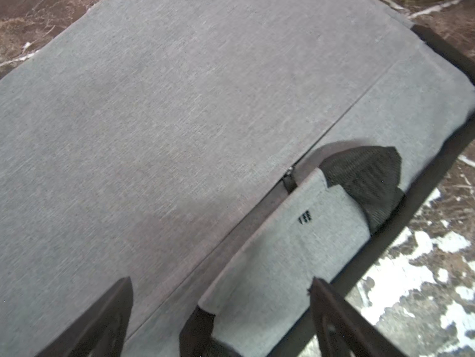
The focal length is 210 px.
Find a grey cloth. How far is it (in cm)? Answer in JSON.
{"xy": [256, 298], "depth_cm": 13.5}
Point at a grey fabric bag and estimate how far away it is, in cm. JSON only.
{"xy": [110, 169], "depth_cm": 15.2}
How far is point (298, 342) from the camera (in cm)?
13.3
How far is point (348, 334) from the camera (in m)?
0.071
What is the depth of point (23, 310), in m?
0.136
